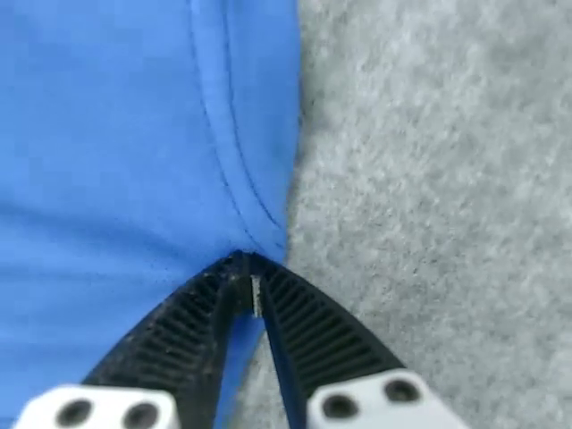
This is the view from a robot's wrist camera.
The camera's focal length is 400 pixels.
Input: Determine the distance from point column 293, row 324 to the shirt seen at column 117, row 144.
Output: about 6.8cm
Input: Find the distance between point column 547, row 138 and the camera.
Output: about 12.6cm
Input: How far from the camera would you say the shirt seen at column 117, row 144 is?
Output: about 11.2cm
